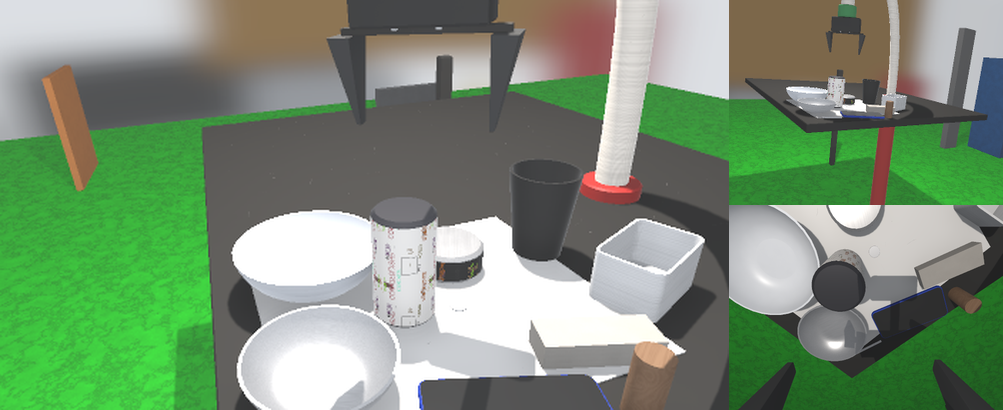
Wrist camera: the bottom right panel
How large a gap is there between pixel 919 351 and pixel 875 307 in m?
1.30

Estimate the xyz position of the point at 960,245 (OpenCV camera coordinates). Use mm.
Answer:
(172, -114, 296)

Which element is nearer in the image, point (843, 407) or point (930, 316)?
point (930, 316)

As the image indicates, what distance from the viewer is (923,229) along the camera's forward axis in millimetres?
282

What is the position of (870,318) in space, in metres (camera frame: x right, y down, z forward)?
(0.010, 0.025, 0.358)

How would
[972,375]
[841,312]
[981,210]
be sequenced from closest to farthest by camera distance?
1. [981,210]
2. [841,312]
3. [972,375]

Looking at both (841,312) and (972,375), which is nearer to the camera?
(841,312)

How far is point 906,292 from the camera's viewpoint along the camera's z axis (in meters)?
0.33

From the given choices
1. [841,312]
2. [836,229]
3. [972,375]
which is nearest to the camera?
[836,229]

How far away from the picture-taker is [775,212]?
0.23 meters

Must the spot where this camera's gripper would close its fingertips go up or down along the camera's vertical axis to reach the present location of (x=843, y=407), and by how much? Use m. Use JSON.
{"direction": "down", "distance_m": 1.067}

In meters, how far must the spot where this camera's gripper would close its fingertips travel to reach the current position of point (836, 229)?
0.24

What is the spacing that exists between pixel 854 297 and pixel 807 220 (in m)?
0.17

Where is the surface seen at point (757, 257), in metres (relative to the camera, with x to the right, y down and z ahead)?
(-0.193, -0.090, 0.289)

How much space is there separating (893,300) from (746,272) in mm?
281

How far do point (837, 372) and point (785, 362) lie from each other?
48.4cm

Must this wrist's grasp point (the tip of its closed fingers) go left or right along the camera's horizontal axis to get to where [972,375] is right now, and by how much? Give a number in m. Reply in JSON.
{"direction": "right", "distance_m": 1.084}

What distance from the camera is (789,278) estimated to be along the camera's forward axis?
308 millimetres

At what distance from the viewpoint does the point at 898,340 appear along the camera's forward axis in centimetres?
38.8

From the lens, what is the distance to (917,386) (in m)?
1.69

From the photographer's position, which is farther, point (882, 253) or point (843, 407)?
point (843, 407)

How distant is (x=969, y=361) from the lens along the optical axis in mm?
1562

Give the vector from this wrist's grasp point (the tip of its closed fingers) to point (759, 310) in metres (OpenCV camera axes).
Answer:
(-0.185, -0.040, 0.157)

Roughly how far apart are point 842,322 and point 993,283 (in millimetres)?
1342

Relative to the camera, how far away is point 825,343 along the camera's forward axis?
370mm

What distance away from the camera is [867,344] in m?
0.39

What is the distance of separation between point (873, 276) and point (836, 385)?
160.8 cm
